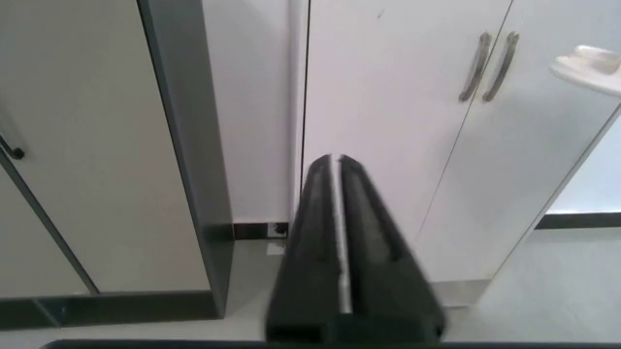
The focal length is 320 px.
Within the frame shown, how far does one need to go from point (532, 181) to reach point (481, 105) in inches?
8.73

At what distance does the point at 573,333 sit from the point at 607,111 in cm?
56.7

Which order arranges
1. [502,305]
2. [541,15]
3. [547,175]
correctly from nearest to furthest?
[541,15]
[547,175]
[502,305]

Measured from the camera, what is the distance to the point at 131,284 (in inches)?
25.27

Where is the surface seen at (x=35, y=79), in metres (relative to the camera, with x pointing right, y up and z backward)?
(-0.339, 0.123, -0.390)

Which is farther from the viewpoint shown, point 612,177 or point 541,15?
point 612,177

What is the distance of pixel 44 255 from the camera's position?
1.870 feet

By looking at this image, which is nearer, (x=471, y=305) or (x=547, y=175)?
(x=547, y=175)

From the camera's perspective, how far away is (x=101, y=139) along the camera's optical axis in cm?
44.3

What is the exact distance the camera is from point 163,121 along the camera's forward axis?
441 mm

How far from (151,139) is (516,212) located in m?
0.67

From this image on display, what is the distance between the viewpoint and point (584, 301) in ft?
2.70

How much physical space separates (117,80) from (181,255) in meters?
0.34

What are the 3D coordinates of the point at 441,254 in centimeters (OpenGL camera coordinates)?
(28.3, -16.4, -68.1)

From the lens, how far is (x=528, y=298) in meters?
0.83

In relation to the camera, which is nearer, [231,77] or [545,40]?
[545,40]

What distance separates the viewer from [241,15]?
0.61m

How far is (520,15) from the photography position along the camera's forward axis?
15.87 inches

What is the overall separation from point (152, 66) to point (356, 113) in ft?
0.90

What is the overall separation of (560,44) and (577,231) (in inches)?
34.05

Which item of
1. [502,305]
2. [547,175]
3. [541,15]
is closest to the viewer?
[541,15]

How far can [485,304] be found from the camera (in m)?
0.81

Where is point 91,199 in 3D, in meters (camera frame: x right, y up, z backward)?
(-0.348, -0.034, -0.503)
